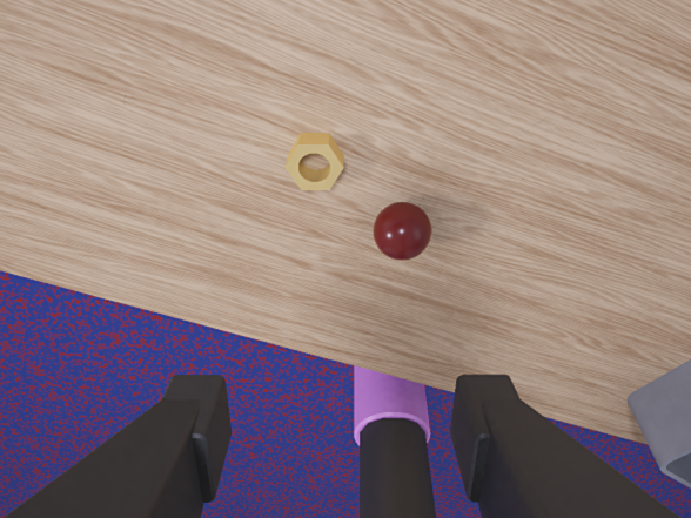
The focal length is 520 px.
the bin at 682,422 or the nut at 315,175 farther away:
the bin
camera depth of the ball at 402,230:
398 mm
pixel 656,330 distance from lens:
520 mm
